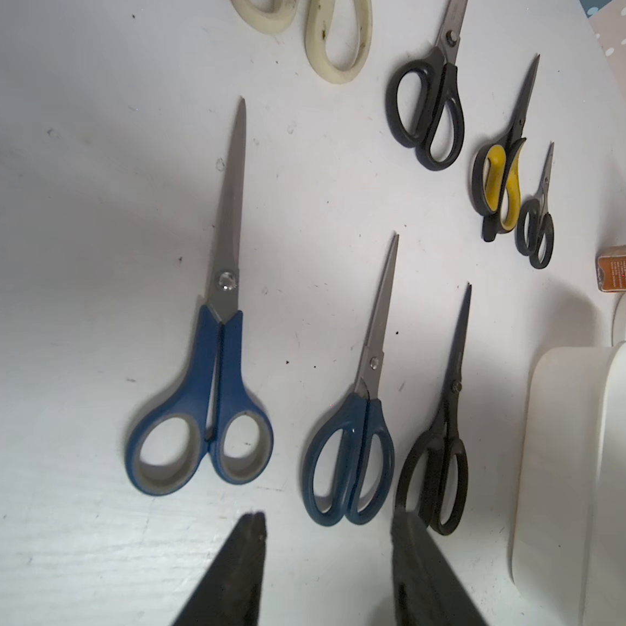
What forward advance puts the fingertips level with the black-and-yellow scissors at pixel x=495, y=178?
24.5 centimeters
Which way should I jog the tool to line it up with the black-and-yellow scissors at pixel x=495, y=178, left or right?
right
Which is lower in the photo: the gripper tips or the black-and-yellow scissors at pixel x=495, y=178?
the gripper tips
